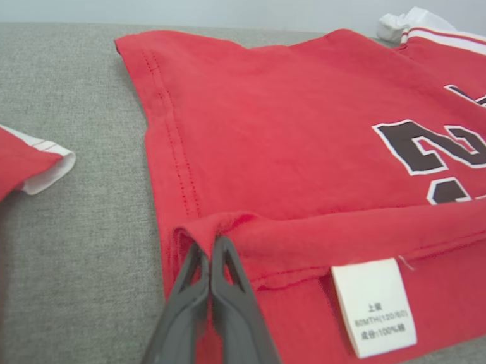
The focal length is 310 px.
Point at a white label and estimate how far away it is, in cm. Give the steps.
Pixel: (379, 322)
Edge pixels: (363, 263), (387, 352)
Apparent size = √((387 - 363)² + (352 - 263)²) = 92 px
Actual size ≈ 3.2 cm
Depth = focal length × actual size / apparent size = 310 × 3.2 / 92 = 10.8 cm
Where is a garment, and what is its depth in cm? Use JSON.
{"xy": [317, 137], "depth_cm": 17.3}
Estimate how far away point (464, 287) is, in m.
0.130
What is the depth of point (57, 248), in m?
0.121
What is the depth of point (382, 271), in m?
0.118
